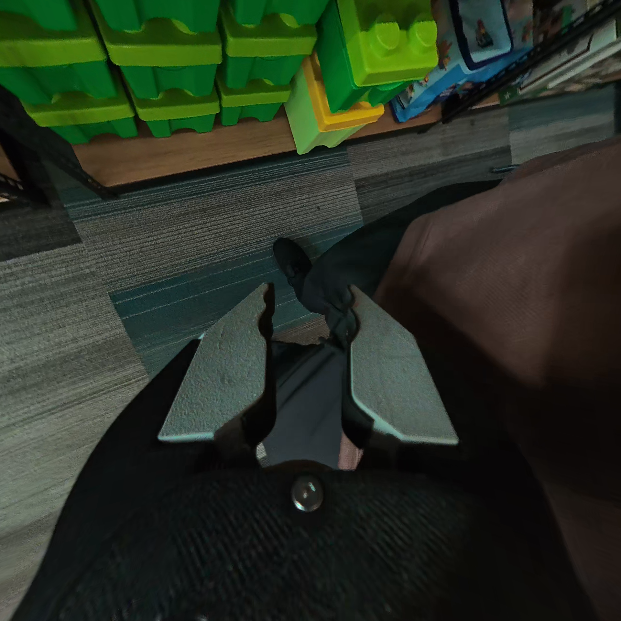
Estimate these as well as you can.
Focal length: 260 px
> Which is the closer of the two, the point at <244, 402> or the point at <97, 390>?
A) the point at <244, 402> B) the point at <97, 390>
A)
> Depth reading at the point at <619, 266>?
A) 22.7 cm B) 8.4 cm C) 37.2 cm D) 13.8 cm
B)
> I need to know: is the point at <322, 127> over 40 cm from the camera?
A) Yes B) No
A)
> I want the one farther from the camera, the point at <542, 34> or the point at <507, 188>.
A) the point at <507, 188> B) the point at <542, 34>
B)
